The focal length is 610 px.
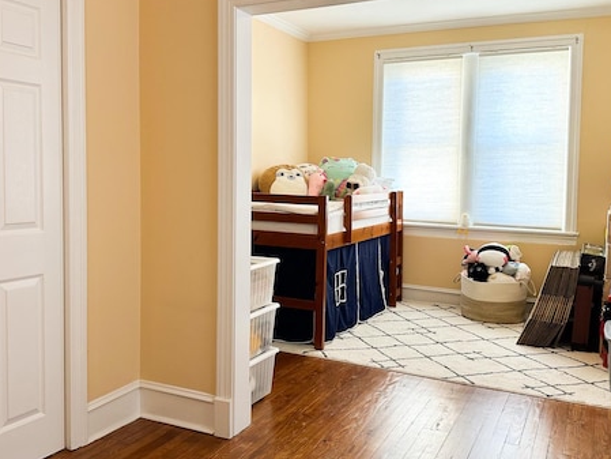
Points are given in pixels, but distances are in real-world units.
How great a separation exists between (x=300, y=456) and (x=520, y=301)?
301 cm

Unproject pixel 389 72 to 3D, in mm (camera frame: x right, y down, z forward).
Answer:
(795, -1477, 5773)

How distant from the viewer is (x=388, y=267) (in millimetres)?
5510

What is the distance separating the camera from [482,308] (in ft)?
16.4

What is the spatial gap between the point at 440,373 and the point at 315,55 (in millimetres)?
3604

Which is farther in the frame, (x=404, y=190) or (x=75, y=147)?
(x=404, y=190)

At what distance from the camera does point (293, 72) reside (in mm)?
5861

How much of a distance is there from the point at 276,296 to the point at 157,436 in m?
1.69

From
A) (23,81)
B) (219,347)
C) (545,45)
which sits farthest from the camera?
(545,45)

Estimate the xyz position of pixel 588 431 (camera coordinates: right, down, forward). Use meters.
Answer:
(1.32, 0.94, 2.90)

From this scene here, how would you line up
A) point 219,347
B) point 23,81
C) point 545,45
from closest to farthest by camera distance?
point 23,81 → point 219,347 → point 545,45

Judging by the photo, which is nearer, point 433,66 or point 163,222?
point 163,222

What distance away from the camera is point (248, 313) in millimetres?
2886

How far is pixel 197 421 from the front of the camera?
286cm

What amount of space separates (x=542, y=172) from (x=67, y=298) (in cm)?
414

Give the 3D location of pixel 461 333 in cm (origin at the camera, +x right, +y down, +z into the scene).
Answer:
(118, 78, 466)

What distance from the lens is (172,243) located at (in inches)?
113

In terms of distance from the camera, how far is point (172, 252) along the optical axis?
9.44ft

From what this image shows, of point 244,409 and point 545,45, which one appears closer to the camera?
point 244,409

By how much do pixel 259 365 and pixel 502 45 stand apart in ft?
12.1

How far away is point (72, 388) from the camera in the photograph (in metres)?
2.59

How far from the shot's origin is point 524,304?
5.10 m

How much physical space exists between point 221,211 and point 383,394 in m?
1.40
